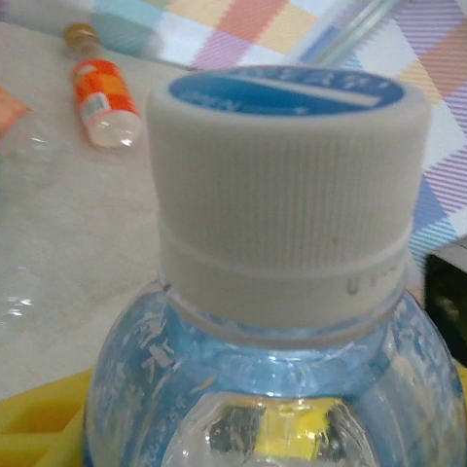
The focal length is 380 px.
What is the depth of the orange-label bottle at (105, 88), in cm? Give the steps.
True size ≈ 5.4 cm
Endpoints: (76, 95), (126, 84)
Apparent size = √((126 - 76)² + (95 - 84)²) = 51 px
Distance from the camera = focal length × true size / apparent size = 380 × 5.4 / 51 = 40.2 cm
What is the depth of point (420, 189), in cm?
67.6
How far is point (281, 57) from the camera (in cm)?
71.6
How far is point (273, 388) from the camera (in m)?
0.060
